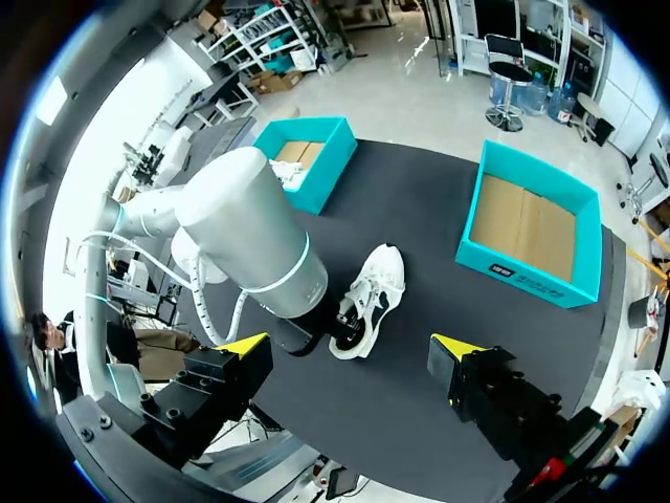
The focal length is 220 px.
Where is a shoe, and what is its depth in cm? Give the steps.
Pixel: (373, 296)
Edge pixels: (338, 356), (399, 254)
Size in pixels = sqrt((399 - 338)^2 + (356 - 254)^2) = 119 px
Physical size: about 27.3 cm
Depth = focal length * physical size / size in pixels = 220 * 27.3 / 119 = 50.5 cm
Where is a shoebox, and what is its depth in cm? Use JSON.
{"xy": [317, 141], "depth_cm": 77.7}
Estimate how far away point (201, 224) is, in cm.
13.5
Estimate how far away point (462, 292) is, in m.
0.479
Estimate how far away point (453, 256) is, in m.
0.510
